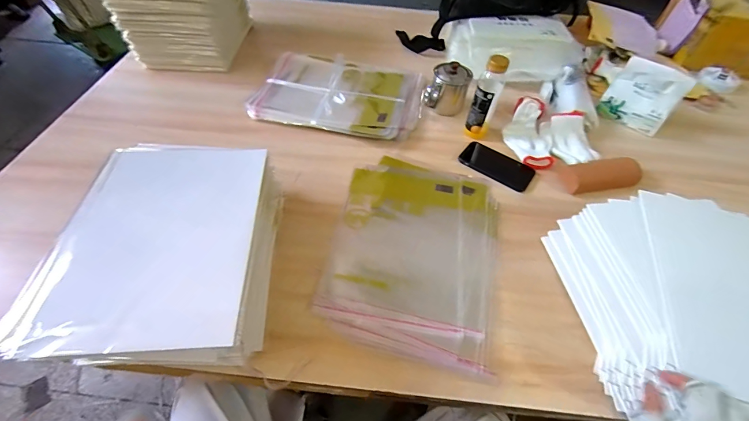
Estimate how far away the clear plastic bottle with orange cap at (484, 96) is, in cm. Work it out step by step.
Edges: (502, 54), (470, 136)
Actual size: about 18.3 cm
Apparent size = sqrt((502 - 470)^2 + (136 - 54)^2) = 88 px
Focal length: about 350 px
Distance from the camera = focal length * actual size / apparent size = 350 * 18.3 / 88 = 72.8 cm
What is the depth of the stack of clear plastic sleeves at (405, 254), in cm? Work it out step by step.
Edges: (329, 253), (493, 297)
Actual size: about 29.6 cm
Apparent size = sqrt((493 - 329)^2 + (297 - 253)^2) = 170 px
Distance from the camera = focal length * actual size / apparent size = 350 * 29.6 / 170 = 60.9 cm
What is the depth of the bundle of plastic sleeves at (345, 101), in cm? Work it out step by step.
Edges: (258, 89), (420, 115)
Actual size: about 39.4 cm
Apparent size = sqrt((420 - 258)^2 + (115 - 89)^2) = 164 px
Distance from the camera = focal length * actual size / apparent size = 350 * 39.4 / 164 = 84.1 cm
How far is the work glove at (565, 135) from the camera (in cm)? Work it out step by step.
Edges: (557, 114), (577, 163)
Actual size: about 11.6 cm
Apparent size = sqrt((577 - 557)^2 + (163 - 114)^2) = 53 px
Distance from the camera = focal length * actual size / apparent size = 350 * 11.6 / 53 = 76.6 cm
